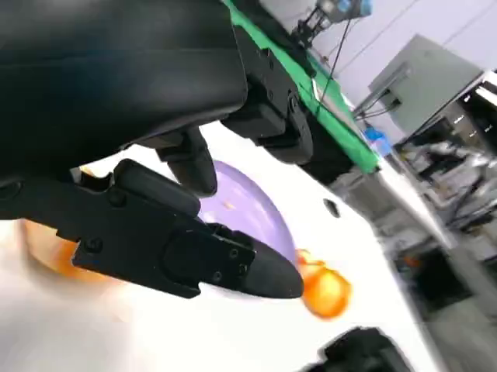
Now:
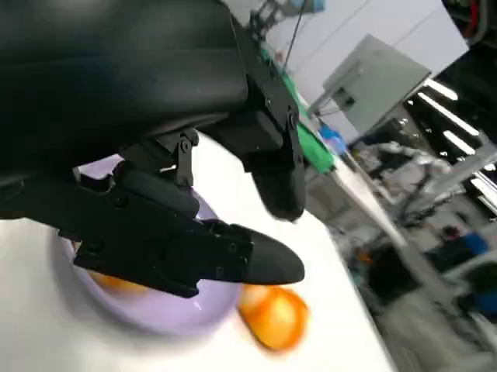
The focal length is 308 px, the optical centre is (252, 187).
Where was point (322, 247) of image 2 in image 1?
[365, 242]
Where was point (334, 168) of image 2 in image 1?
[378, 169]
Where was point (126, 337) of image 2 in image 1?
[215, 288]
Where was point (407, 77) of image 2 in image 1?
[457, 77]
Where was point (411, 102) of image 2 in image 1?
[466, 99]
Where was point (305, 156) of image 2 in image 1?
[351, 159]
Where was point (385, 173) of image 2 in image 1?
[435, 175]
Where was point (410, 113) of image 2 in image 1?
[465, 111]
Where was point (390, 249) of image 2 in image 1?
[439, 254]
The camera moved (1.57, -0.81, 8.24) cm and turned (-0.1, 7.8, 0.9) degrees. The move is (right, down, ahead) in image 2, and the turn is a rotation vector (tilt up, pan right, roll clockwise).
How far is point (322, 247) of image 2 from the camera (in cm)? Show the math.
Same point in image 1: (365, 242)
Lens distortion: small
Without the rotation = (365, 242) rotated by (0.1, -7.8, -0.9) degrees = (320, 238)
Shift in y = 238 − 247 = -9 px, too small to triangulate
Depth by eye ≈ 69.6 cm
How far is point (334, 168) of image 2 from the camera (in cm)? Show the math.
Same point in image 1: (378, 169)
Lens distortion: small
Without the rotation = (378, 169) rotated by (0.1, -7.8, -0.9) degrees = (331, 168)
Shift in x = 331 − 334 = -3 px, too small to triangulate
Depth by eye ≈ 106.0 cm
